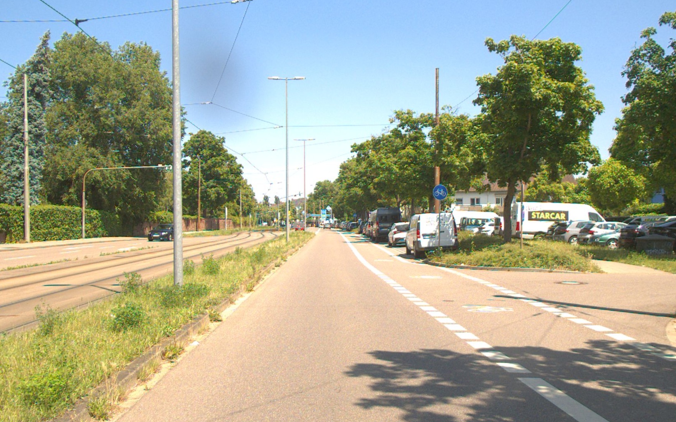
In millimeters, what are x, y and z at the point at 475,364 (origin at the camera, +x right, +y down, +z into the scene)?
(1531, 1626, 7436)

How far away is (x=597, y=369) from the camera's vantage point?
7.32m

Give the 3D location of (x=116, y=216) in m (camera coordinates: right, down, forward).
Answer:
(-20.63, 0.49, 62.23)

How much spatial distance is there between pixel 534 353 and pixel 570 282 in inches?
382

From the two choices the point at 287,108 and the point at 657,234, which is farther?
the point at 287,108

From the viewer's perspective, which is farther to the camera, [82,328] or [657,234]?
[657,234]

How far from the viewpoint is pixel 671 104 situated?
79.1 feet

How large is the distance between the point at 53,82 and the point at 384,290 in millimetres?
54657

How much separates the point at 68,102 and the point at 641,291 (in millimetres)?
53367

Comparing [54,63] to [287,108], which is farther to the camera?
[54,63]

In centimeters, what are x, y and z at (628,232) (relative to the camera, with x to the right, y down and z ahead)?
(1329, 94, 3066)

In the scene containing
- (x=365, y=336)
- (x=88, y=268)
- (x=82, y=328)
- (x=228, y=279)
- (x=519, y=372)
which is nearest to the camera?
(x=519, y=372)

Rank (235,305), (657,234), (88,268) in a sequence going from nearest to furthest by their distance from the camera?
(235,305) < (88,268) < (657,234)

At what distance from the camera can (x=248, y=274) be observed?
52.7 ft

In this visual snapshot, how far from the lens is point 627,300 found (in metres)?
13.5

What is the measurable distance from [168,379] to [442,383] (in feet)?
8.71

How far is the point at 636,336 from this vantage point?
373 inches

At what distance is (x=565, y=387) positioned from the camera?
647 centimetres

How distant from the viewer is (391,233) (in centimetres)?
4325

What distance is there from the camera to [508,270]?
21.9 m

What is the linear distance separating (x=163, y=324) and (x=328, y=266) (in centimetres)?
1439

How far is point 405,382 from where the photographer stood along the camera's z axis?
6.50 m

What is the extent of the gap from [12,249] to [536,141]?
2750cm
